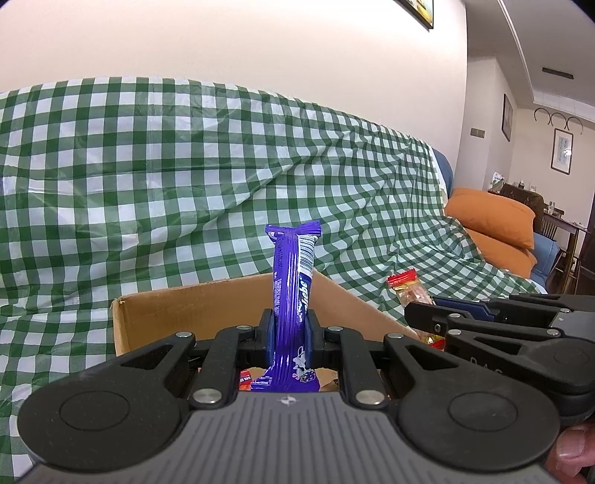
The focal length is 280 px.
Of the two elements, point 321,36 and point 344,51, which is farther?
point 344,51

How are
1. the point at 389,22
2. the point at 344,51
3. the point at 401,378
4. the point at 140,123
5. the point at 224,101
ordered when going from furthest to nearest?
the point at 389,22 → the point at 344,51 → the point at 224,101 → the point at 140,123 → the point at 401,378

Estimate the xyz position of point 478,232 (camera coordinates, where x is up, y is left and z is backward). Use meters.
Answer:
(0.075, -0.840, -1.027)

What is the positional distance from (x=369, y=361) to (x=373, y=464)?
0.041 metres

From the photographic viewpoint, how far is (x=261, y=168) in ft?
2.019

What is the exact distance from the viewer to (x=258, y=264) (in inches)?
22.89

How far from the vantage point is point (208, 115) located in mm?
531

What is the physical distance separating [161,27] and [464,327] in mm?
797

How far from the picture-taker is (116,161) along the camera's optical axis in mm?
434

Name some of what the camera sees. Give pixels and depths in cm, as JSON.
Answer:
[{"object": "purple snack bar", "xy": [294, 283], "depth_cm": 15.2}, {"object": "open cardboard box", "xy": [185, 313], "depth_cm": 32.4}]

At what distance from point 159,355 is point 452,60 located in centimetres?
212.2

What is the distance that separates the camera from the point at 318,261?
0.624 metres

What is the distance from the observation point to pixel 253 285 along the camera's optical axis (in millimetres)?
371

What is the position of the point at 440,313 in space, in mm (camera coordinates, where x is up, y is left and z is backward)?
(-40, -93, -150)

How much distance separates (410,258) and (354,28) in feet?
2.941

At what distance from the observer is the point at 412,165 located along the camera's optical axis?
1022 mm

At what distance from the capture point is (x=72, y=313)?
0.368 metres

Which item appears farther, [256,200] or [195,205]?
[256,200]
